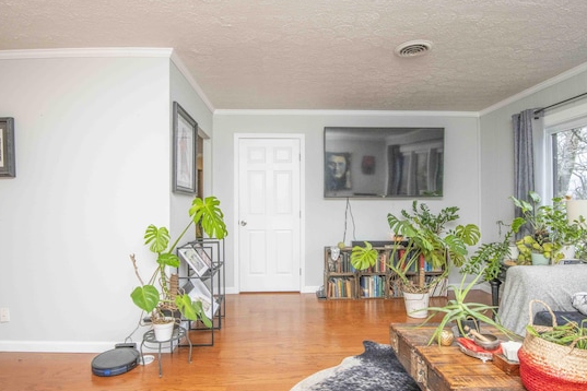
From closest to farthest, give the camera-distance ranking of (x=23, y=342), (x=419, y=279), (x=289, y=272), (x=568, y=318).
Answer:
(x=568, y=318) → (x=23, y=342) → (x=419, y=279) → (x=289, y=272)

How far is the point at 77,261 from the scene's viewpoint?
2410 mm

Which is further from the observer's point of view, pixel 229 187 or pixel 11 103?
pixel 229 187

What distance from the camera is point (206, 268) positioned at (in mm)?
2641

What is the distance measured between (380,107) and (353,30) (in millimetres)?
1888

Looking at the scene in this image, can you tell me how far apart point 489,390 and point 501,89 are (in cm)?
330

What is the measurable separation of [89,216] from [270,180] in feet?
6.98

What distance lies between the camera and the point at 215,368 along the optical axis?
2111 millimetres

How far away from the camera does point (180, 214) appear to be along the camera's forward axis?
9.02 ft

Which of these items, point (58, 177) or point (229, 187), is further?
point (229, 187)

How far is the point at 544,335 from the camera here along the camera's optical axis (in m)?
1.05

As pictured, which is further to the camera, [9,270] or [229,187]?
[229,187]

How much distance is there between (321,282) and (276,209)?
1.13 m

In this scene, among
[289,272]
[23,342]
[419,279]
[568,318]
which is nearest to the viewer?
[568,318]

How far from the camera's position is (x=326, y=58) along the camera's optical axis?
2605 millimetres

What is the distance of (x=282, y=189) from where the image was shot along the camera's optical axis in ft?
13.3

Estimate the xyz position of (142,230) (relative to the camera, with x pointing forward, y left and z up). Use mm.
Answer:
(2425, 1188, -282)

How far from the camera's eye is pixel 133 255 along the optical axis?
2.37 metres

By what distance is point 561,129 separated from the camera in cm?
314

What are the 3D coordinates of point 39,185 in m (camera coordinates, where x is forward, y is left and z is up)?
(2.44, 2.00, 0.08)

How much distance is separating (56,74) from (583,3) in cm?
367

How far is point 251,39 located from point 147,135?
3.60ft

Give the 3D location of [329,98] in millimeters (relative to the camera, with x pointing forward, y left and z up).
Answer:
(3604, -412, 1106)
